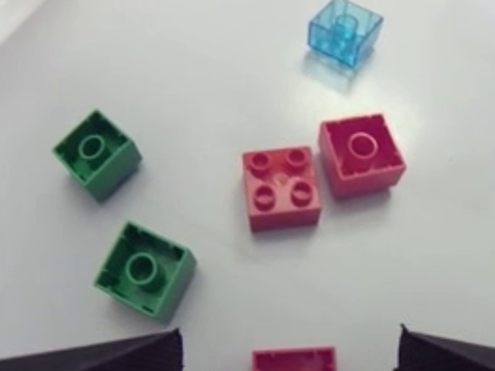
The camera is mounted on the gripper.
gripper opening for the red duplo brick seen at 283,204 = 3 cm
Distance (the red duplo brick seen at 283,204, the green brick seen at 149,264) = 6 cm
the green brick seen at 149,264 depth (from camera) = 17 cm
